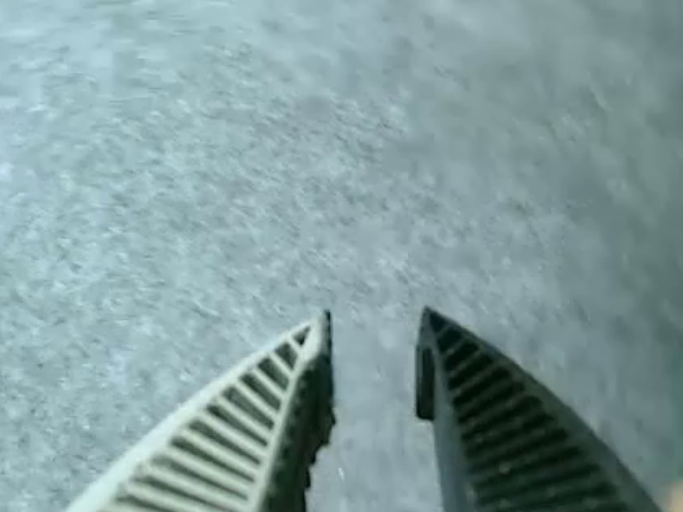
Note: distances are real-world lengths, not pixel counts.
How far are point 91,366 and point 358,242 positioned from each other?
10.6 cm

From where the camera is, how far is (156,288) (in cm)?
27.1

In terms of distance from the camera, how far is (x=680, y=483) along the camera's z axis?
8.64 inches

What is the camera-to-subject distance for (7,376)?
0.928 feet

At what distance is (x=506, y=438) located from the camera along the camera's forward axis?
96 millimetres

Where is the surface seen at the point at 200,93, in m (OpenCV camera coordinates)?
(-0.051, -0.060, 0.274)

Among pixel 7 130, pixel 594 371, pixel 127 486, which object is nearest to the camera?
pixel 127 486

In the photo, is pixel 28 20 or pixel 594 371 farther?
pixel 28 20

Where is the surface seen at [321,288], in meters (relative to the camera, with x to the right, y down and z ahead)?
(-0.007, 0.011, 0.255)

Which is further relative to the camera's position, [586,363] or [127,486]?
[586,363]

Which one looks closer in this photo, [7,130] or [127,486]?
[127,486]

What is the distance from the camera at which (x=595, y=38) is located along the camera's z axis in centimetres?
23.9

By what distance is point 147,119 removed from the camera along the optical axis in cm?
27.9

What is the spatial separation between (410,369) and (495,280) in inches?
1.60

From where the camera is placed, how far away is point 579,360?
230 mm

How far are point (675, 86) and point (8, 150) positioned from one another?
245mm

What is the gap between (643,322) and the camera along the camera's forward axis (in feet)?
0.744

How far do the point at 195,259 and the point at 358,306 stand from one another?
62 millimetres

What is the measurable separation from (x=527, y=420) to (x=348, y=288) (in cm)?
15.6

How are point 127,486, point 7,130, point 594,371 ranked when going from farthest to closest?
1. point 7,130
2. point 594,371
3. point 127,486

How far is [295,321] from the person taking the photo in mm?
256

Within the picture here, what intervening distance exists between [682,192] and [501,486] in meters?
0.173

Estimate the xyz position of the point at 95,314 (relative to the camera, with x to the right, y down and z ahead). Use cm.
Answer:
(-8.8, 2.1, 27.6)
